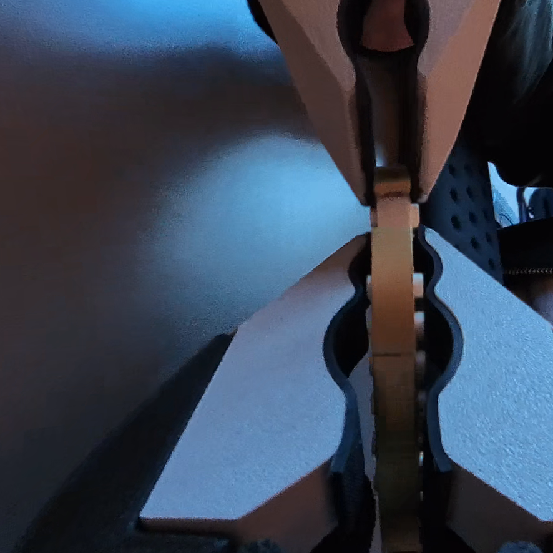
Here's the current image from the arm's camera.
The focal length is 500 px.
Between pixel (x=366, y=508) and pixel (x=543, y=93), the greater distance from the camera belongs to pixel (x=543, y=93).
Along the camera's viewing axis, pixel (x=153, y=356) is 143 mm out.
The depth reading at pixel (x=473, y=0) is 105 mm.
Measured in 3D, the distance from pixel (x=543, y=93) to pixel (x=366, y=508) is 338 mm.
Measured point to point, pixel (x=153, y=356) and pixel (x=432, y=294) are 78 mm apart.
